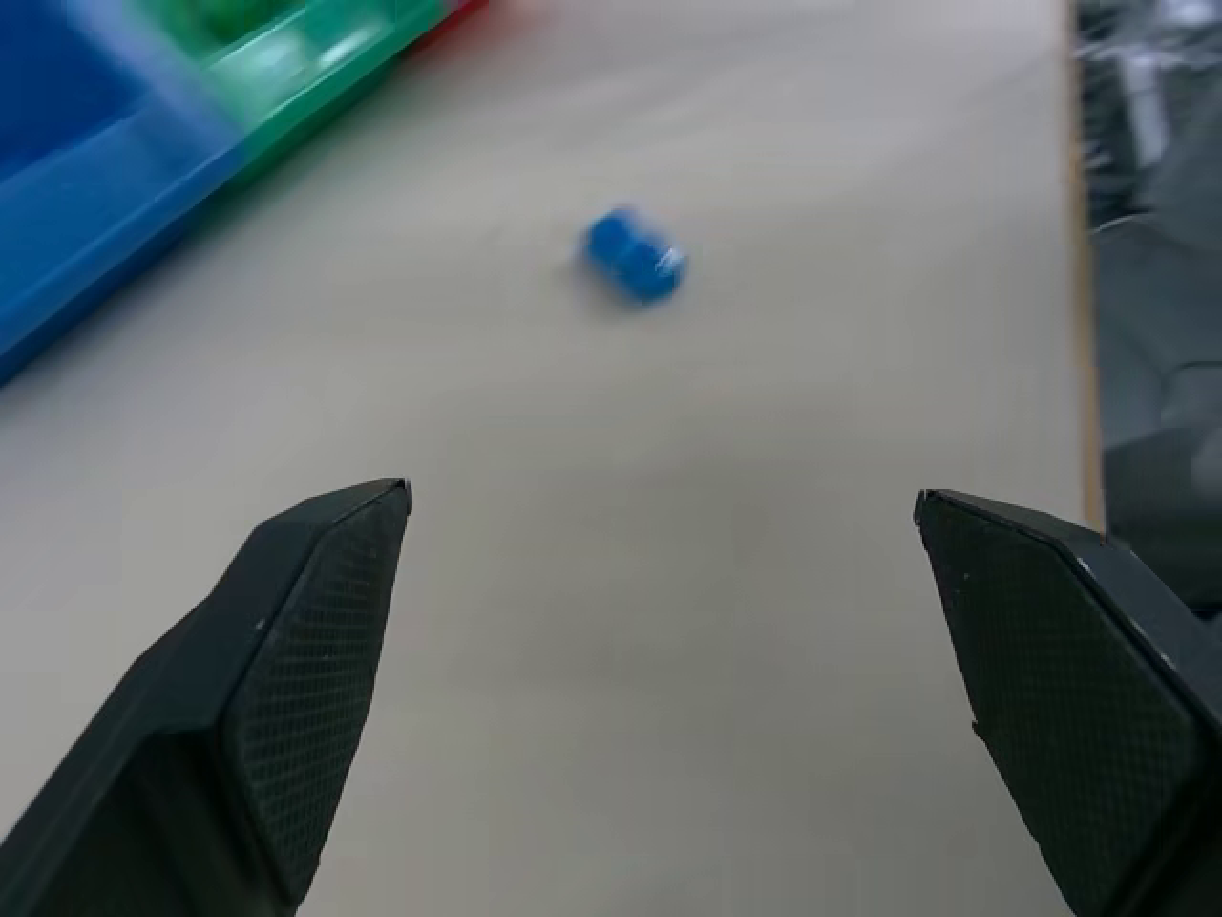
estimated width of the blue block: 2 centimetres.
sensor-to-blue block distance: 21 centimetres.
